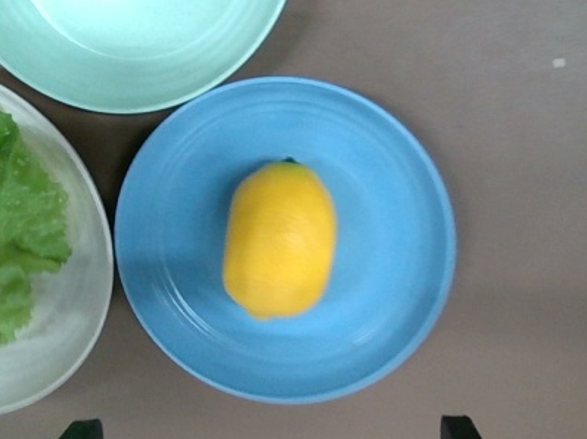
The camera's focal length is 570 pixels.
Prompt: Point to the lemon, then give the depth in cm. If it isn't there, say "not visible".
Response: (278, 237), 28.8 cm

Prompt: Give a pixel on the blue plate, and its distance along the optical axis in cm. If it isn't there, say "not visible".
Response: (401, 234), 33.7 cm

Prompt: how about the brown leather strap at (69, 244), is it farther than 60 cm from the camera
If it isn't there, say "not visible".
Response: not visible

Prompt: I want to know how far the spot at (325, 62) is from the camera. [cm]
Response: Relative to the camera, the spot at (325, 62) sits at a depth of 32.7 cm.

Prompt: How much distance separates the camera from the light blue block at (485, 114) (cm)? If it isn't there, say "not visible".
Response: not visible

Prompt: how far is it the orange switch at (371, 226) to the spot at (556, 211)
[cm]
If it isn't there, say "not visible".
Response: not visible

